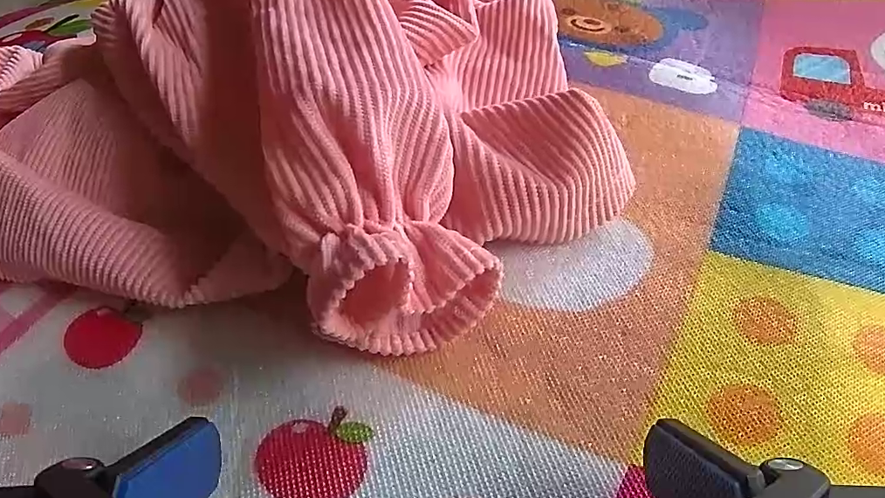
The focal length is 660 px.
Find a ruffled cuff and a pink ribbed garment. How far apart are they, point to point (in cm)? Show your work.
Ruffled cuff: pixel (389, 291), depth ≈ 16.9 cm
Pink ribbed garment: pixel (326, 106), depth ≈ 17.9 cm
Gap in the image plane ≈ 5.5 cm
Depth gap = 17.9 - 16.9 = 1.0 cm
Total distance = √(gap in the image plane² + depth gap²) = √(5.5² + 1.0²) = 5.6 cm
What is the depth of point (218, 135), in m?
0.206
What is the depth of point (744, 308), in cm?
20.1
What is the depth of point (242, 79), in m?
0.212
